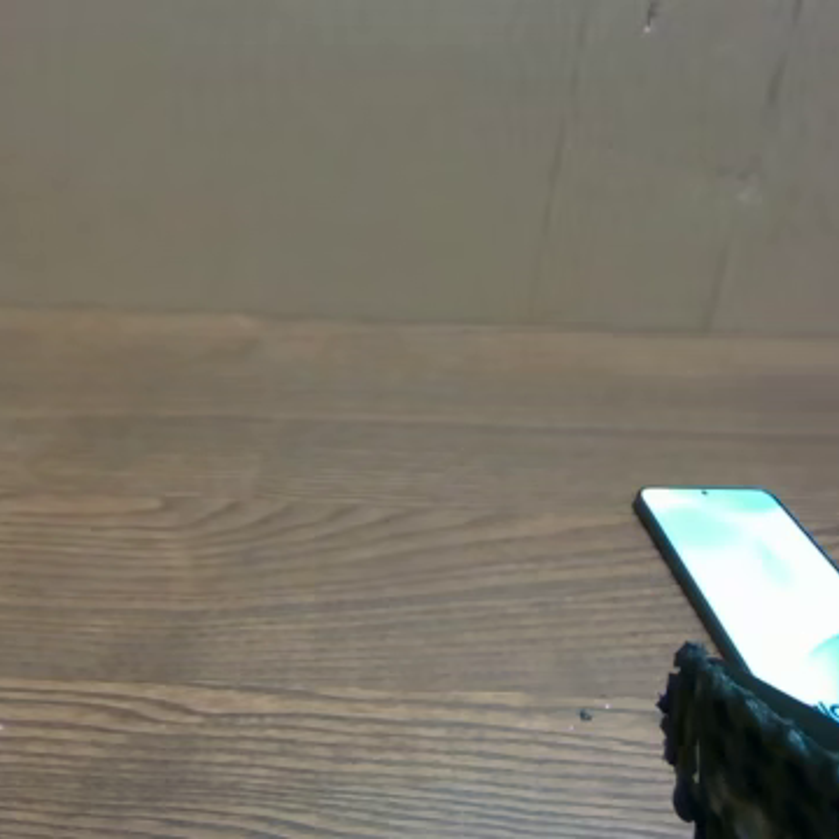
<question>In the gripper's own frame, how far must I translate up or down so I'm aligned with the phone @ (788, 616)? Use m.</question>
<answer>down by 0.150</answer>
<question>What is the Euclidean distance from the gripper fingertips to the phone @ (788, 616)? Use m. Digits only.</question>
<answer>0.319</answer>
